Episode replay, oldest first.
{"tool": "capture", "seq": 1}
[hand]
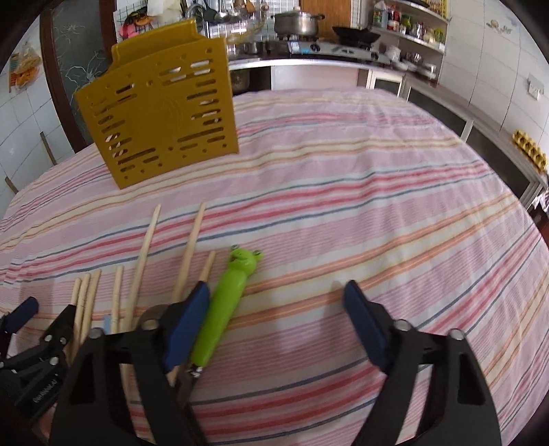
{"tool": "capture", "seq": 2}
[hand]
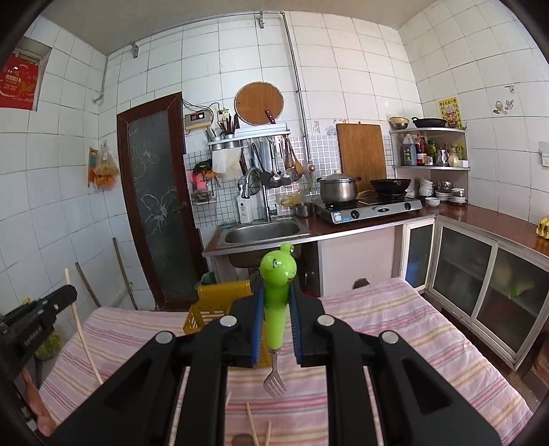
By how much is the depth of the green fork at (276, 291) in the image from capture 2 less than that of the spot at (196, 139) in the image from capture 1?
3.5 in
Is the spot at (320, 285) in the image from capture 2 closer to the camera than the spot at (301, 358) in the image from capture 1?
no
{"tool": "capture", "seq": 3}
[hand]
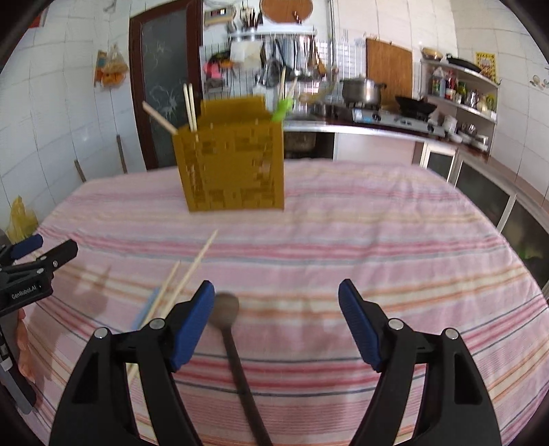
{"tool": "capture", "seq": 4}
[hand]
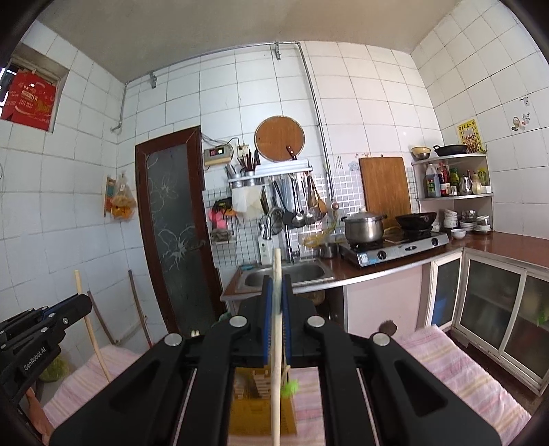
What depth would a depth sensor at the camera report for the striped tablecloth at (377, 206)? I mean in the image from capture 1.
6.5 in
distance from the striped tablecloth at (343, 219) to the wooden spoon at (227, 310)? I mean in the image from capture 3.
7.6 in
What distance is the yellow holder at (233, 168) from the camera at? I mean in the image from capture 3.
11.0 in
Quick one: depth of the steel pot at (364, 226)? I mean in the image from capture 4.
44.9 in
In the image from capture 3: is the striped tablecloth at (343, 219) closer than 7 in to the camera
no
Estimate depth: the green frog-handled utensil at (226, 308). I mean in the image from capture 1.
4.4 in
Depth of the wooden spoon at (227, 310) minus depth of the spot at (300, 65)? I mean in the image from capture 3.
-37.4 in
